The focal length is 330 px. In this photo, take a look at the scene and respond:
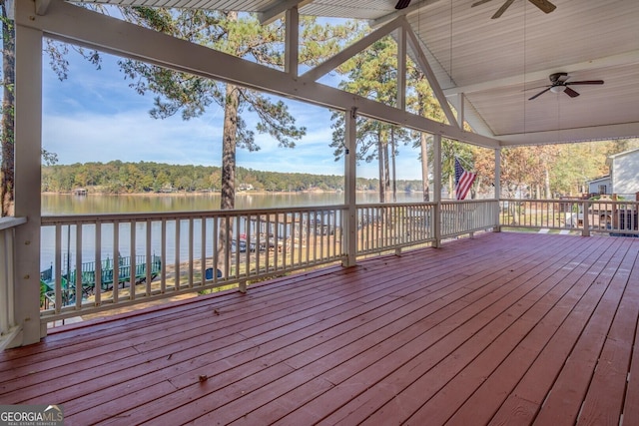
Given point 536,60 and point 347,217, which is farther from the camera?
point 536,60

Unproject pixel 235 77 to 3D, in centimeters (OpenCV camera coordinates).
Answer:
(-84, -136, 331)

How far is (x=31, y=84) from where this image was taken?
2.23 m

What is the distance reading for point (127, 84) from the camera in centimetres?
526

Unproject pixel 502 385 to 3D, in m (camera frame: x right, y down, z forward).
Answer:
(1.01, 0.95, 1.81)

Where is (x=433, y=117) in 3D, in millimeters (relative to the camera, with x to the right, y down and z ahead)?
(4087, -3426, 11812)

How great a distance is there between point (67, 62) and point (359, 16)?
14.5 ft

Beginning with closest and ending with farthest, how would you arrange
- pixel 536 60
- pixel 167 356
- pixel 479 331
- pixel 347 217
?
pixel 167 356 < pixel 479 331 < pixel 347 217 < pixel 536 60

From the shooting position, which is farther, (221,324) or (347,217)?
(347,217)

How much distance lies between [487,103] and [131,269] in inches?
317

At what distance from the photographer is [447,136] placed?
6742 mm

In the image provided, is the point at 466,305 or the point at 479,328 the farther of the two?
the point at 466,305

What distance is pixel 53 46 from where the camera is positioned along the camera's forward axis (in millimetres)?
4324

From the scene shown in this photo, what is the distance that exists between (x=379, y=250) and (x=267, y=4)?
12.1ft

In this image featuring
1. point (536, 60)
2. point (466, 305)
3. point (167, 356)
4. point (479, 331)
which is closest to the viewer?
point (167, 356)

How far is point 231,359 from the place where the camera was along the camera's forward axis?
2.10 metres

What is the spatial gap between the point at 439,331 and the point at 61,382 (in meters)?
2.46

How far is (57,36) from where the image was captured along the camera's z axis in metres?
2.36

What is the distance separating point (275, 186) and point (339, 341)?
3001 millimetres

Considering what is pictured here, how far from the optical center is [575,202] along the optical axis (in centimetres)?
806

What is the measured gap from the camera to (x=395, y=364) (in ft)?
6.68

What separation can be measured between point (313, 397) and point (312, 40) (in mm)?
7361

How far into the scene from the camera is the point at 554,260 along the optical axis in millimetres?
5250
